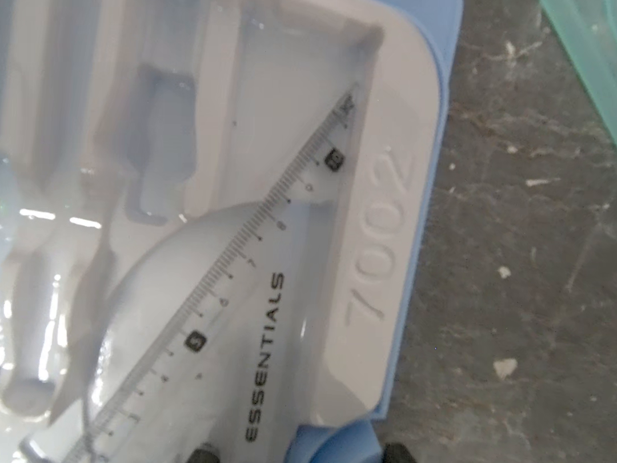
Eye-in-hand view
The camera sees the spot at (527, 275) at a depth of 11.4 centimetres.
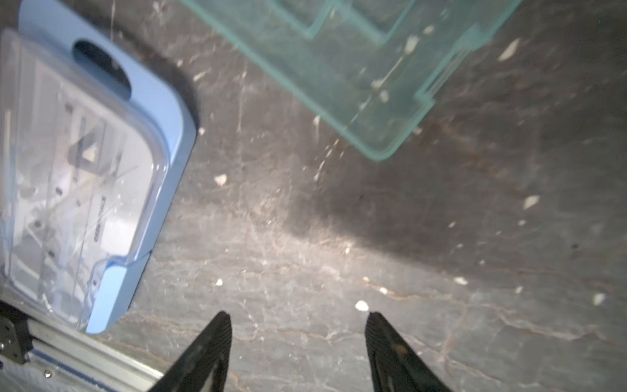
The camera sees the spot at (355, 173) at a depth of 11.4 centimetres.
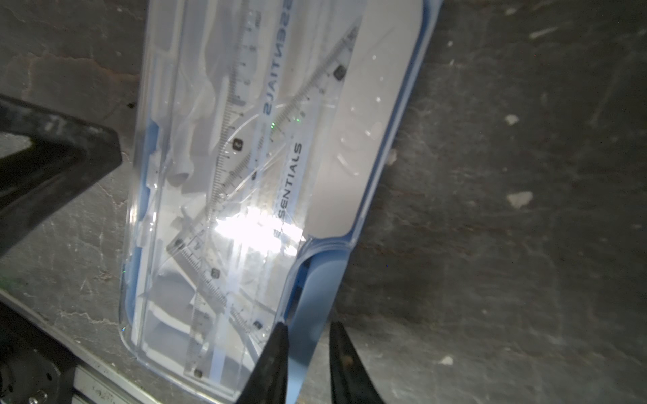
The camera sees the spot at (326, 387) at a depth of 12.1 centimetres.
